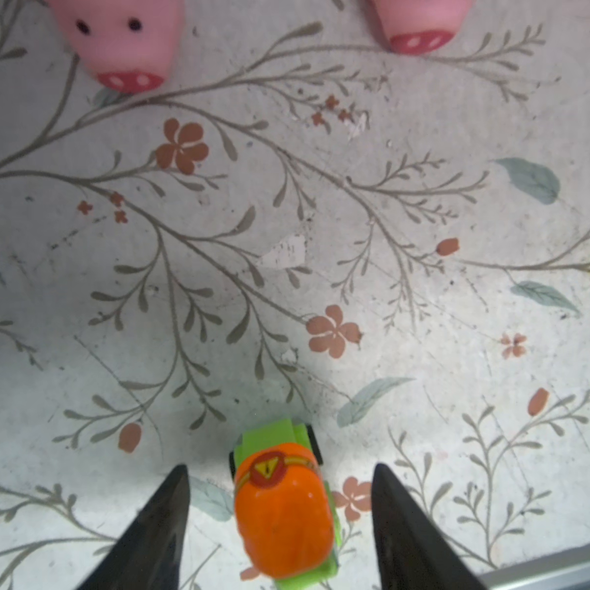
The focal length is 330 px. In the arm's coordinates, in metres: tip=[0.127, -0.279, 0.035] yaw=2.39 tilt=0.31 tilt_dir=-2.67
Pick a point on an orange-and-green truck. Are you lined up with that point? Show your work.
Orange-and-green truck: pixel (284, 515)
Going straight down, the gripper lands at: (276, 486)
Offset right in the picture ≈ 0.001 m
Offset up in the picture ≈ -0.001 m
Picture right, in the arm's axes = (cos(yaw), sin(yaw)) = (cos(2.39), sin(2.39)) = (-0.731, 0.683)
Picture up, in the arm's axes = (-sin(yaw), cos(yaw)) = (-0.683, -0.731)
Move = offset right × picture right + offset up × picture up = 0.001 × (-0.731, 0.683) + (-0.001) × (-0.683, -0.731) = (0.000, 0.001) m
New position = tip + move = (0.127, -0.279) + (0.000, 0.001) = (0.127, -0.278) m
Distance to move = √(0.000² + 0.001²) = 0.001 m
Lined up (within 0.02 m)? 0.001 < 0.02, so yes
